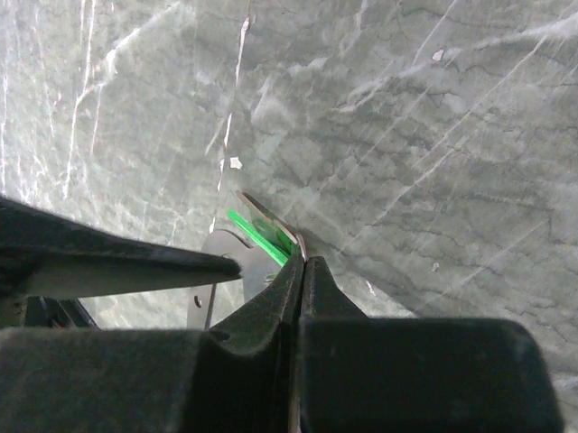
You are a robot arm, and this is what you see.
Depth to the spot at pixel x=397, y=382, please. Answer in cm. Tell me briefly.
3.0 cm.
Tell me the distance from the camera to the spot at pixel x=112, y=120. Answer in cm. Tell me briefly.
26.3 cm, roughly.
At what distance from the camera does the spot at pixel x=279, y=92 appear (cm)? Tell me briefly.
Roughly 15.7 cm from the viewpoint.
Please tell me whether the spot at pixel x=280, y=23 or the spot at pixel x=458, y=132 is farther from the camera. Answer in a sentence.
The spot at pixel x=280, y=23 is further away.
